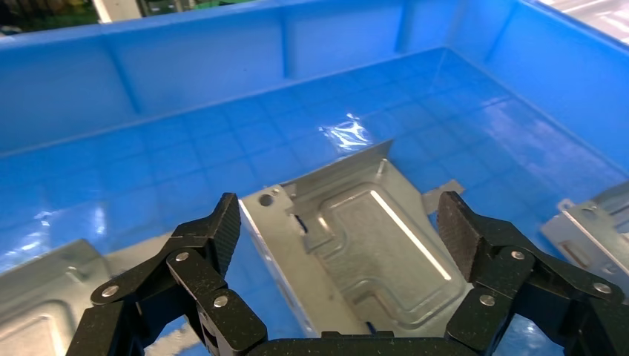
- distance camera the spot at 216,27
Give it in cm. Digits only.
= 24.1
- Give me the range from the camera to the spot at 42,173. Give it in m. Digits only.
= 0.237
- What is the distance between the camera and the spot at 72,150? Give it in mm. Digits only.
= 250
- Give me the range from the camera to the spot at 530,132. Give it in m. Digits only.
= 0.280
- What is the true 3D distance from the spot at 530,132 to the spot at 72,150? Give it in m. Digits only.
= 0.380
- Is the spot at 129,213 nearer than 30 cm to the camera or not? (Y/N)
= Y
